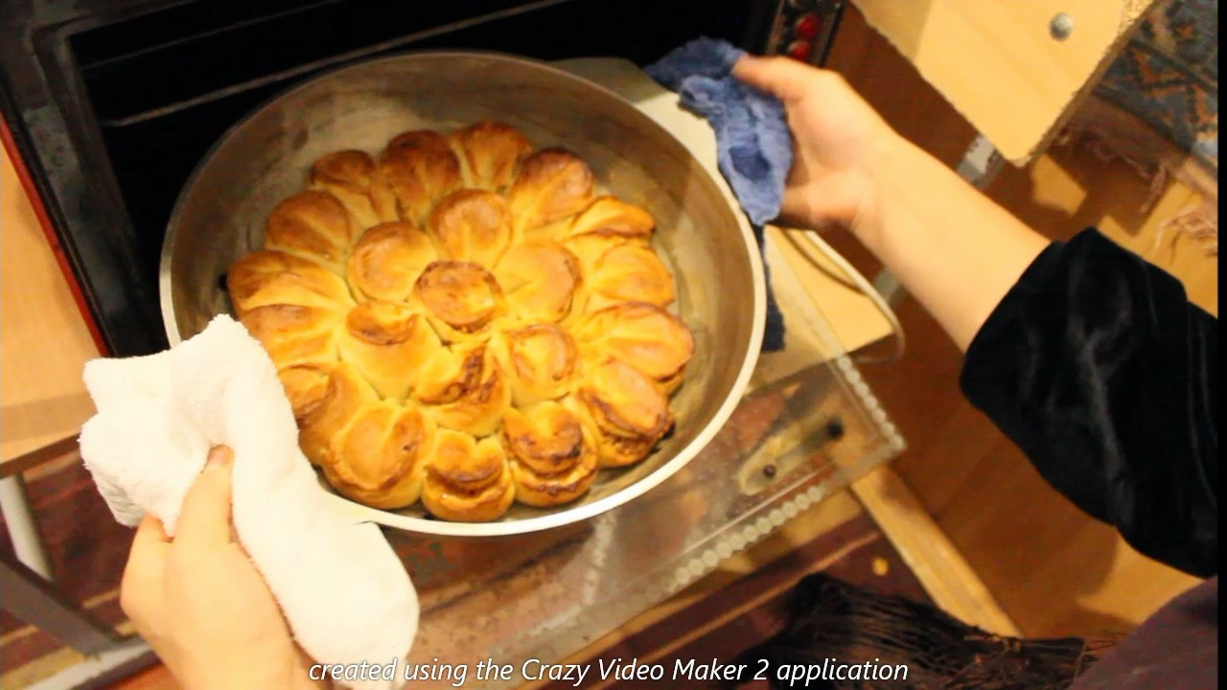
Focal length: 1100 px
[request] For the white terry towel at x=268, y=489 and the blue knitted cloth at x=737, y=139, which is farther from the camera?
[reply] blue knitted cloth
[request] Work out how far the swirled pastry roll at x=465, y=324 is from the camera's viewpoint. [cm] Leave out the unit.
[reply] 63.7
[request] For this photo, is point x=1087, y=376 or point x=733, y=189 closer to the camera?
[reply] point x=1087, y=376
[request] distance the white terry towel at x=268, y=489 and the swirled pastry roll at x=465, y=324
[cm] Leave out the unit.
[reply] 17.6
[request] I'd like the distance from the camera to the round metal baking pan. [cm] Leave out the unit.
[reply] 72.4
[request] Find the depth of point x=540, y=236. [cm] Leave out the unit.
[reply] 70.3
[request] Depth estimate for point x=707, y=285, please. [cm] Leave out the unit.
[reply] 71.2
[request] How far does the round metal baking pan at x=547, y=121 sit from the blue knitted cloth at x=737, y=139 in cm? Leave out the unit.
[reply] 12.6
